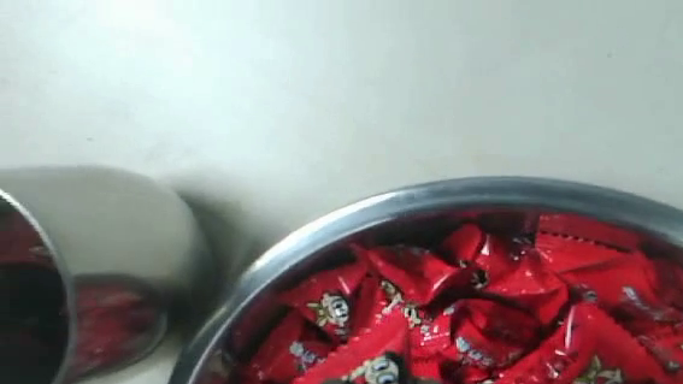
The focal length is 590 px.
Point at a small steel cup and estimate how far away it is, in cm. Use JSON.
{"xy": [105, 258], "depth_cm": 16.2}
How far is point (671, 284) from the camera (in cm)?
15.0
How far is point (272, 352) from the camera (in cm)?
20.0
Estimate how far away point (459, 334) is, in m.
0.172
